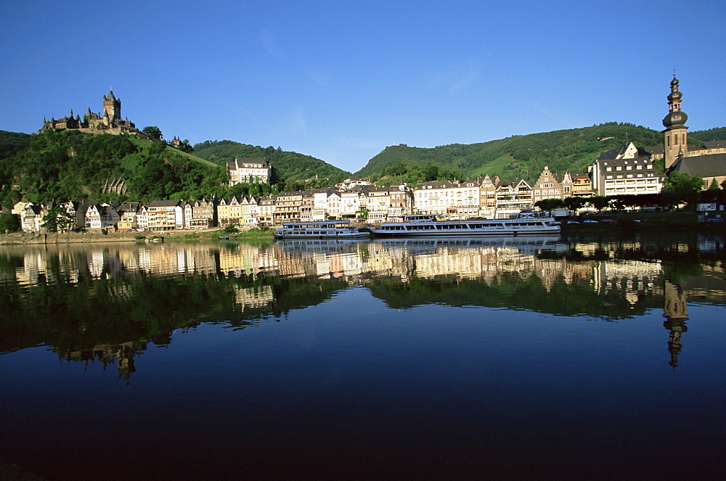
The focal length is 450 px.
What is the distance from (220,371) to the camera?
41.5 feet

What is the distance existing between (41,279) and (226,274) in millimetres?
15095

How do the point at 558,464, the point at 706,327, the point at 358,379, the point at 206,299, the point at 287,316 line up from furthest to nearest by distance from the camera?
the point at 206,299 > the point at 287,316 > the point at 706,327 > the point at 358,379 > the point at 558,464

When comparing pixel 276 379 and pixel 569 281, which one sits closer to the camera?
pixel 276 379

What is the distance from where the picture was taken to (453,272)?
30.7 m

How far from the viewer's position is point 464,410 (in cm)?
963

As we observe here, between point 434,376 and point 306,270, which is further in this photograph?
point 306,270

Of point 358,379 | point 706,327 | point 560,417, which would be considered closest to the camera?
point 560,417

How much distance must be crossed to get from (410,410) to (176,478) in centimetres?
472

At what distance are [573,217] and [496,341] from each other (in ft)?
227

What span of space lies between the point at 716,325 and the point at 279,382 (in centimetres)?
1487

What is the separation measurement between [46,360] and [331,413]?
1050 cm

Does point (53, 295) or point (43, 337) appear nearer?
point (43, 337)

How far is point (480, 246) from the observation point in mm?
52812

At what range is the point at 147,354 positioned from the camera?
1444 centimetres

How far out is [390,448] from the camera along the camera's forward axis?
828 centimetres

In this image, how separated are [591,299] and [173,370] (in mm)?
17281

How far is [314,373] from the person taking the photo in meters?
12.2

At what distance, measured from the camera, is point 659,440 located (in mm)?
8273

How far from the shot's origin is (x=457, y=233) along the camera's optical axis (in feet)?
231

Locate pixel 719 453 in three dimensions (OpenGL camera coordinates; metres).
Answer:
(6.17, -3.70, -7.77)

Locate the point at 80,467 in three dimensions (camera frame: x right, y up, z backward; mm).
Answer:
(-5105, -4113, -8117)

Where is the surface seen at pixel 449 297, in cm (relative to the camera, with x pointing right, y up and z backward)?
(422, -278, -2198)
